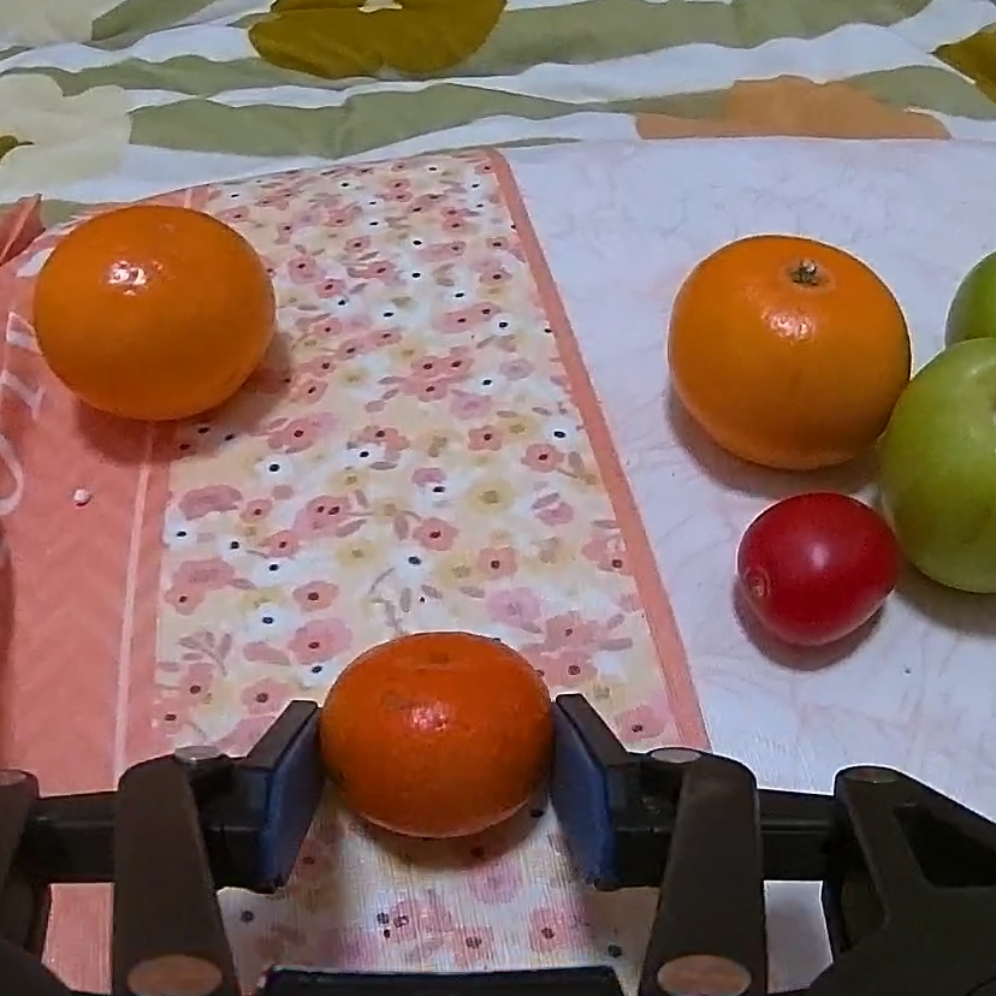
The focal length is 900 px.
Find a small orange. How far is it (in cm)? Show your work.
Pixel: (437, 733)
Opposite edges: (436, 632), (436, 840)
Span in pixels = 840 - 632 = 208 px
Physical span: about 3.5 cm
Depth = focal length * physical span / span in pixels = 900 * 3.5 / 208 = 15.1 cm
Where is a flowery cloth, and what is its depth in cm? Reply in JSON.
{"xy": [404, 452], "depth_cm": 21.7}
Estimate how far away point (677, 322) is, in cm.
19.8
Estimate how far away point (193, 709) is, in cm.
17.7
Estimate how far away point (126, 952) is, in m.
0.066
